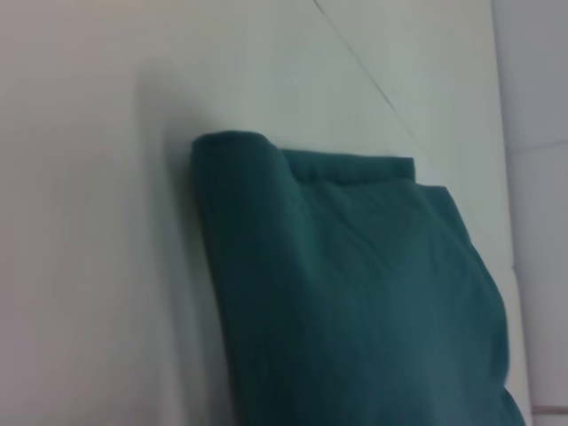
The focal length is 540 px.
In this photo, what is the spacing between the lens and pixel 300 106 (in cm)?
30.3

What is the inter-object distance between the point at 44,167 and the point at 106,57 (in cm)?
5.0

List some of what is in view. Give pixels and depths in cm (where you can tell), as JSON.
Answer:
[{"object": "white table", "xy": [89, 222], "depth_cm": 17.0}, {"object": "blue shirt", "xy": [355, 293]}]

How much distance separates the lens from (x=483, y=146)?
719 mm

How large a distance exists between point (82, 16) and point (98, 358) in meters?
0.11

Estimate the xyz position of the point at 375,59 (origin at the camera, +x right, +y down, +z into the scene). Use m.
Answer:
(0.075, -0.121, 0.420)

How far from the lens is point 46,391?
0.489ft

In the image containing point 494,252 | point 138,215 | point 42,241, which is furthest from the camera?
point 494,252

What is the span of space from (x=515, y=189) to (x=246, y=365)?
0.74 metres

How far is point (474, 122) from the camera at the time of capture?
0.70m

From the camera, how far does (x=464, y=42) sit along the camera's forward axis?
2.367 feet

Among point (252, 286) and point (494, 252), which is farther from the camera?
point (494, 252)

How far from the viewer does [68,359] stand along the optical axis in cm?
15.7

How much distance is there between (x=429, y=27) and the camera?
0.58 metres

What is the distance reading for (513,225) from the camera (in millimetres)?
812

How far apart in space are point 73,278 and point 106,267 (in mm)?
12

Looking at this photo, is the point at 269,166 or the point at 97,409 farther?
the point at 269,166

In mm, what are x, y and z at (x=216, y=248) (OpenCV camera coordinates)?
(-23, 13, 207)
